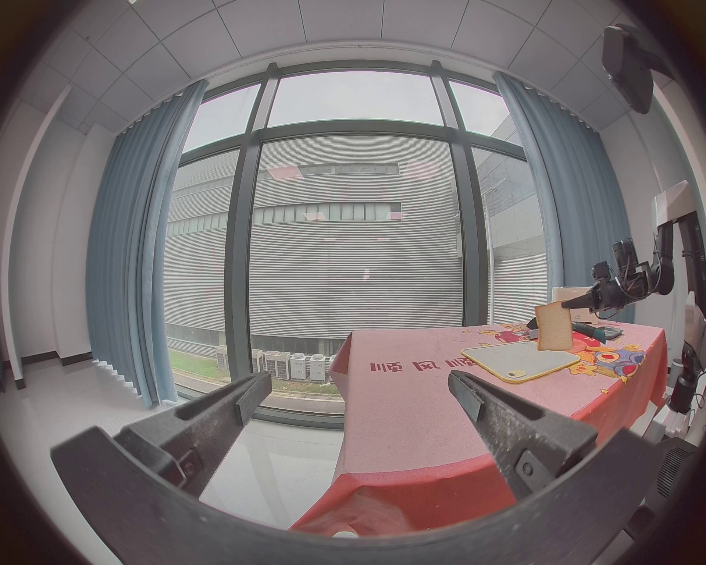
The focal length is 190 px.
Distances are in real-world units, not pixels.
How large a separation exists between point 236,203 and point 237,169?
0.819 feet

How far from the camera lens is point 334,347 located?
115.4 centimetres

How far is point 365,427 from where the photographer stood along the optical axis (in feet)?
0.65

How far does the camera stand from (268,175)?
117.7 centimetres

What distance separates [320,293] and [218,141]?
1.42 m

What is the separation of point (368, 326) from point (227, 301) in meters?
0.86

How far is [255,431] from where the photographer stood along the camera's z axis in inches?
36.51

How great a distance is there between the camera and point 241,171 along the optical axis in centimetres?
101.3

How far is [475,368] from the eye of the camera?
0.34 m

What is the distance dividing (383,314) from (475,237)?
2.388ft

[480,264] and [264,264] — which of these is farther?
[264,264]

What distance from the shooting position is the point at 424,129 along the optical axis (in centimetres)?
109.4

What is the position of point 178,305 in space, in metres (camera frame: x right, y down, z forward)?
(-1.344, 0.184, 1.128)

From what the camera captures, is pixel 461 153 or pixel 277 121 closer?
pixel 461 153

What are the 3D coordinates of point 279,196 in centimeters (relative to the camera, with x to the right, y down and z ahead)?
(-50.7, -57.3, 117.5)

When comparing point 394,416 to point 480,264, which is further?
point 480,264

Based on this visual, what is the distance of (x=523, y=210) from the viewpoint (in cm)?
109.3
